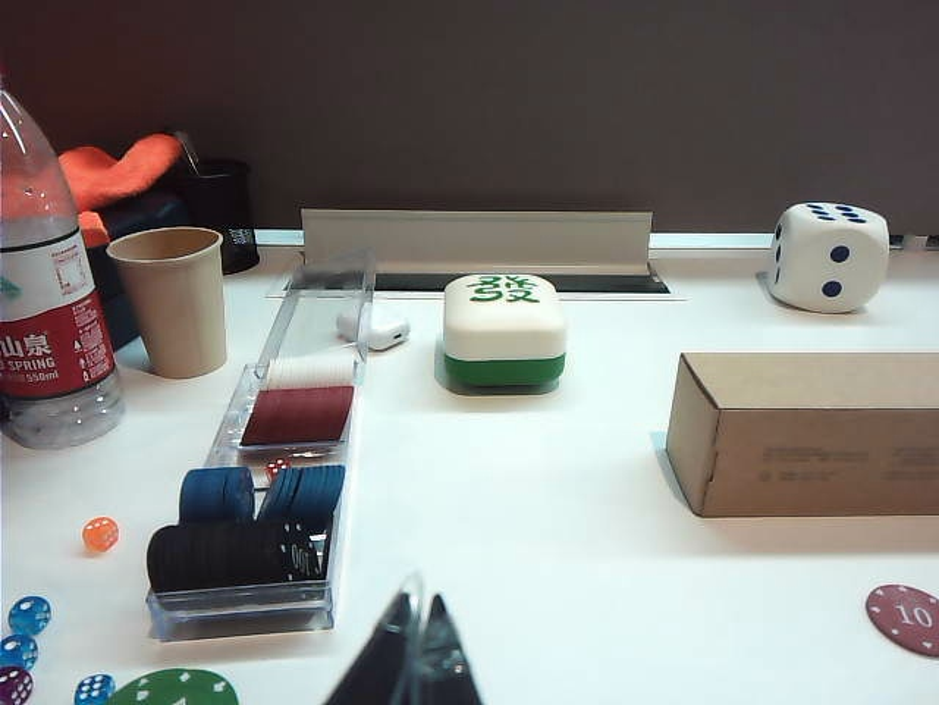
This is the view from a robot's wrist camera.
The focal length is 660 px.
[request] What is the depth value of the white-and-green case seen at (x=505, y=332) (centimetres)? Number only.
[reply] 44.7
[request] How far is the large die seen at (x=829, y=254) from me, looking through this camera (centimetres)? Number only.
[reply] 58.3
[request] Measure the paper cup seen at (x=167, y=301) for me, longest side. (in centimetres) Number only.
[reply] 11.1
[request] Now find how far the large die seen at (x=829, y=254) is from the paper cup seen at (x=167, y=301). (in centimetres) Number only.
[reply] 53.4
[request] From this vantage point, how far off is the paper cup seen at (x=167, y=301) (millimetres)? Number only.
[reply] 453
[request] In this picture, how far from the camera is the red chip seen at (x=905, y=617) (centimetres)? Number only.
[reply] 29.9
